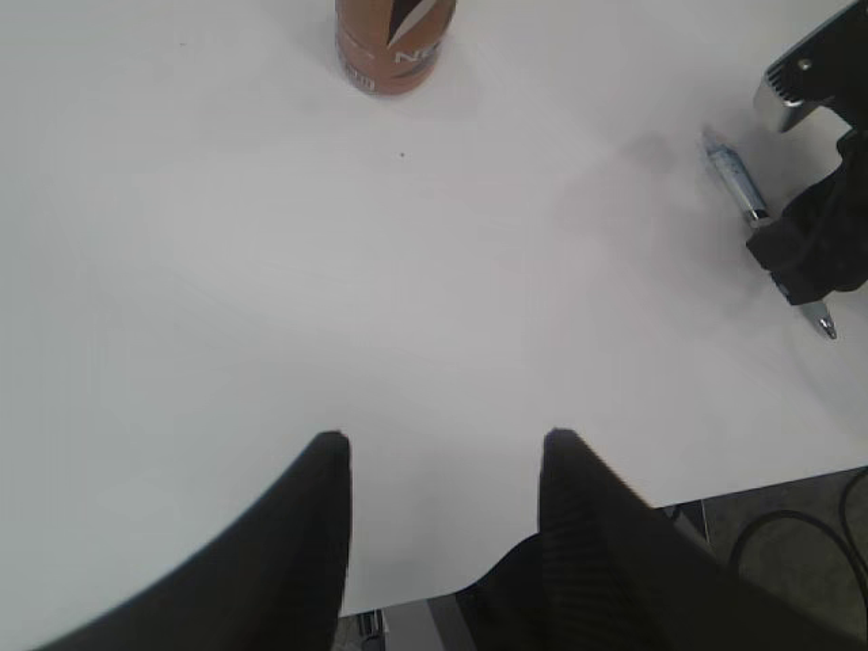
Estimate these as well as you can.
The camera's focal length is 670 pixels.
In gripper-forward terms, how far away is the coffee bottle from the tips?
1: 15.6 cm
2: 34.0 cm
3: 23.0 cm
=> 3
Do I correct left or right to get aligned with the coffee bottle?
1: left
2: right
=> 1
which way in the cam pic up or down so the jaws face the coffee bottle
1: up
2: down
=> 1
